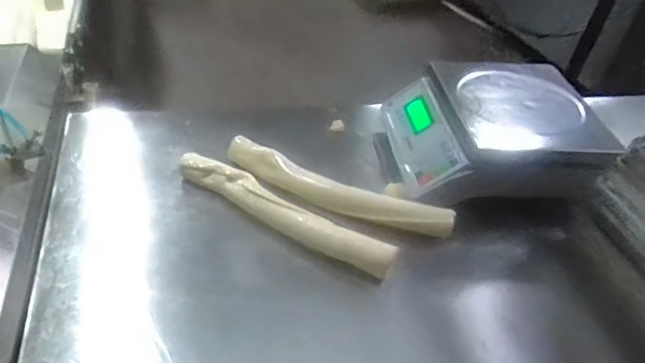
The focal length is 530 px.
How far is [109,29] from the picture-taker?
2.17 metres

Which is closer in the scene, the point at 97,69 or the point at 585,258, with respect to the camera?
the point at 585,258

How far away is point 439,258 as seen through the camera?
2.879 feet

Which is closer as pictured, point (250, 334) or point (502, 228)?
point (250, 334)

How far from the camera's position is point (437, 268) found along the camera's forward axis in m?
0.88

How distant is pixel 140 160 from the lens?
0.90 metres

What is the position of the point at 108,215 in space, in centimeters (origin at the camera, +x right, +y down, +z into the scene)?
(-33.8, 5.3, 79.8)

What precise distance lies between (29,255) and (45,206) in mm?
123

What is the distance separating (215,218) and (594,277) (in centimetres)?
56.1

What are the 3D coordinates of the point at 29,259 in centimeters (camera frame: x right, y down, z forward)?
(-39.5, 10.3, 66.0)

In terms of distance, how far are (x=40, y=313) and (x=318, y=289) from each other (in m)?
0.37

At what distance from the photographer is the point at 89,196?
0.82 m

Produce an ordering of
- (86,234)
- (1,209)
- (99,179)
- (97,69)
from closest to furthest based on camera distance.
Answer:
1. (1,209)
2. (86,234)
3. (99,179)
4. (97,69)

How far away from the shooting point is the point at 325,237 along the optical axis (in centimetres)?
76.5

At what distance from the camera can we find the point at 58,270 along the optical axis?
67.7 cm

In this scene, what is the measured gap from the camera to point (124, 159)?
899 mm

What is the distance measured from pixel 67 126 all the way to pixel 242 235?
1.438 ft

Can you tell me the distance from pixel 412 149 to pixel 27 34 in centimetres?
89.7

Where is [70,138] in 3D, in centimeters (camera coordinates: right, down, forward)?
(-46.1, -7.9, 92.8)

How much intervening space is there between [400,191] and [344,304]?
236 millimetres

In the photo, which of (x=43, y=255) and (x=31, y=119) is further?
(x=31, y=119)

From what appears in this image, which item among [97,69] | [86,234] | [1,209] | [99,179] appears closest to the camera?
[1,209]

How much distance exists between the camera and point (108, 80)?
2175mm
